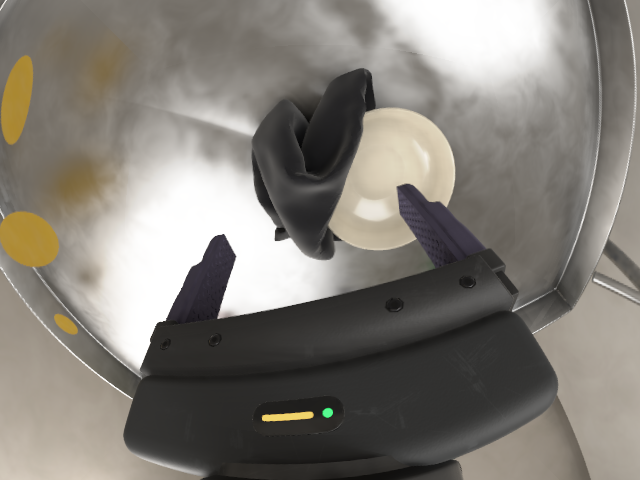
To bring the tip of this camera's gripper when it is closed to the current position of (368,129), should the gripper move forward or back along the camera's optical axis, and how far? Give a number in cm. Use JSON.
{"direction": "forward", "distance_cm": 8.0}

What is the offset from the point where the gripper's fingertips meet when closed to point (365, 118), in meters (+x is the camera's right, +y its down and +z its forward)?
(0.047, -0.100, 0.054)

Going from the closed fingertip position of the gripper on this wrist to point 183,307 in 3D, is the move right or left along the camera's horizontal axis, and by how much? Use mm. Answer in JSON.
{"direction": "left", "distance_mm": 56}

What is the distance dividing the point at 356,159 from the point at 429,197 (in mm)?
96

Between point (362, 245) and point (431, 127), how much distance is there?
0.14 metres

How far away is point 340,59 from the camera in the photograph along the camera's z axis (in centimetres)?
20.4

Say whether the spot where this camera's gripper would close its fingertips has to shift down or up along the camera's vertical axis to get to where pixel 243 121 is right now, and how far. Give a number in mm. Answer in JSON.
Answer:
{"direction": "up", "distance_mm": 114}

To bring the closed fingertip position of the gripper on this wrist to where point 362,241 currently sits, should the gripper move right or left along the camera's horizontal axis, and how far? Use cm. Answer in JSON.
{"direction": "right", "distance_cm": 5.2}

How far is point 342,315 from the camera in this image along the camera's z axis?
6.0 cm

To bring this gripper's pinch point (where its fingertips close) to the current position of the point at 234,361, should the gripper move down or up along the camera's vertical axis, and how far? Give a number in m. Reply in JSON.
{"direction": "down", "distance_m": 0.042}

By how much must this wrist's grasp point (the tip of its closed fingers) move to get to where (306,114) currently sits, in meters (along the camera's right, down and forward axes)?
(-0.009, -0.119, 0.083)

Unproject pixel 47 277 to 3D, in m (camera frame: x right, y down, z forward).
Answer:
(-0.653, 0.090, 0.331)

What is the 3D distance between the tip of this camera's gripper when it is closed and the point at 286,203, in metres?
0.07

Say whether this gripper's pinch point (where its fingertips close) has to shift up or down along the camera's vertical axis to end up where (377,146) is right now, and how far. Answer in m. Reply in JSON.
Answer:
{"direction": "up", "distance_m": 0.090}

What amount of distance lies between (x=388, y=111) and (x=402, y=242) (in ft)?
0.47

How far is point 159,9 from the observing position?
144mm

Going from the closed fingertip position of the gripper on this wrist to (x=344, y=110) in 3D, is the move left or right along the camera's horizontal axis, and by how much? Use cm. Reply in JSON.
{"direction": "right", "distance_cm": 2.6}

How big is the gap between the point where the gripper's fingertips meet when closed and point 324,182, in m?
0.05

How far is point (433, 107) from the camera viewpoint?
23.3 cm

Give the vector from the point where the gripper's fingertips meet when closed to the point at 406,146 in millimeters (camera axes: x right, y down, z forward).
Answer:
(100, -92, 96)
